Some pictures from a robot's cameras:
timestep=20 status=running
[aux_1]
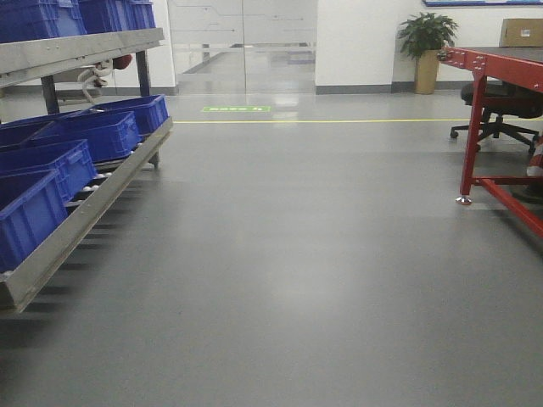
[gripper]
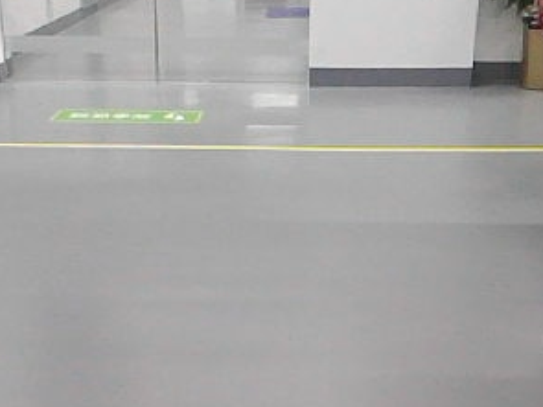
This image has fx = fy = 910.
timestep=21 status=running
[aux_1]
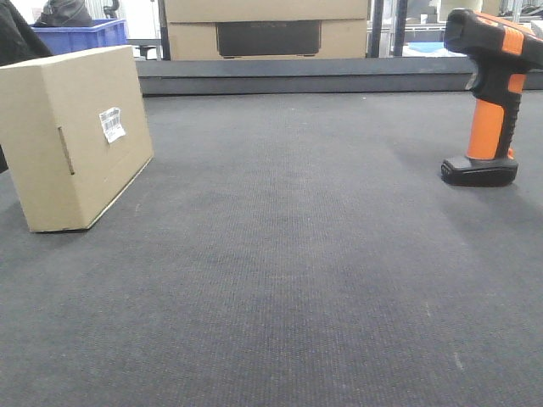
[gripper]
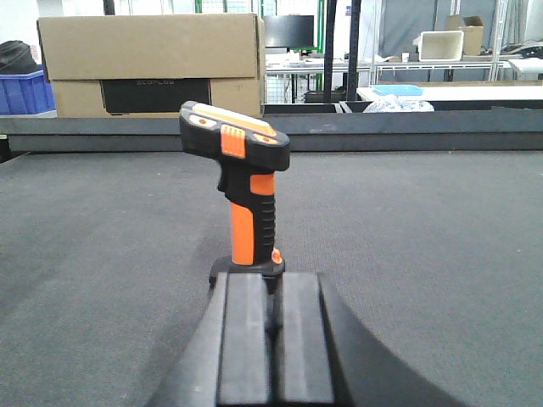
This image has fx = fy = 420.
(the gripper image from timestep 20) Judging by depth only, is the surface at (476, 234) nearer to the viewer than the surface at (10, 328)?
No

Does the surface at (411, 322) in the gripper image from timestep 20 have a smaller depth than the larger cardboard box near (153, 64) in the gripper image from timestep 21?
No

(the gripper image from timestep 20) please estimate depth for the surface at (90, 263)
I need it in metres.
2.68 meters

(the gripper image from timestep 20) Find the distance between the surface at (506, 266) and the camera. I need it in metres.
2.67 meters

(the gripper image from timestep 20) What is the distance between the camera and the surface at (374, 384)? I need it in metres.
2.00 meters

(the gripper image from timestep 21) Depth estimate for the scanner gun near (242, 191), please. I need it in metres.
0.39 meters

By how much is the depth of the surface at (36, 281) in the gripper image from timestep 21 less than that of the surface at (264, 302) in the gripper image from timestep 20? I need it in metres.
1.96 meters

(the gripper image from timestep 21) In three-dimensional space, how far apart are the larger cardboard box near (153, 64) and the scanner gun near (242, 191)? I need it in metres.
0.67 meters

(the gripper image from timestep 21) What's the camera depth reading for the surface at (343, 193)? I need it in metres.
0.69 meters

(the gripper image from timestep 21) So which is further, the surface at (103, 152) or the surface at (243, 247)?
The surface at (103, 152)

